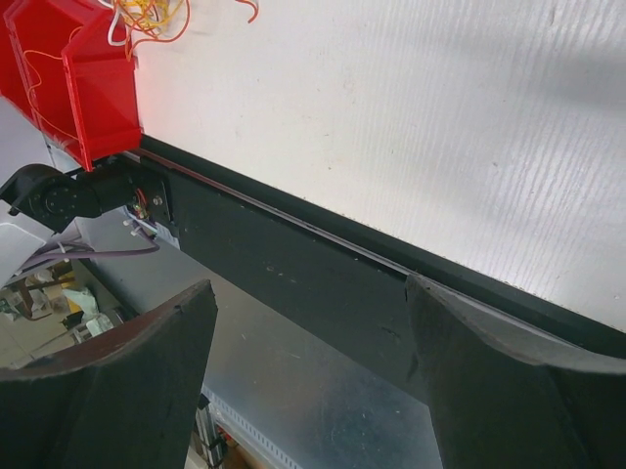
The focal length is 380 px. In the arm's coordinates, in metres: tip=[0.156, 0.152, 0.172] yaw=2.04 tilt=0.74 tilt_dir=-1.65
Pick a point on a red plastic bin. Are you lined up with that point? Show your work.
Red plastic bin: at (83, 103)
Spot straight below the gripper: (460, 169)
Gap right in the image ≈ -0.407 m
Gap up in the image ≈ 0.013 m
Image right, in the arm's axes = (cos(yaw), sin(yaw)) = (cos(2.04), sin(2.04)) = (-0.452, 0.892)
Image up, in the arm's axes = (-sin(yaw), cos(yaw)) = (-0.892, -0.452)
Move = gap right * image right + gap up * image up = -0.407 * (-0.452, 0.892) + 0.013 * (-0.892, -0.452) = (0.172, -0.369) m
New position = tip + move = (0.156, 0.152) + (0.172, -0.369) = (0.328, -0.217) m
Distance to move = sqrt(0.172^2 + (-0.369)^2) = 0.407 m
Lined up (within 0.02 m)? 0.407 >= 0.02, so no
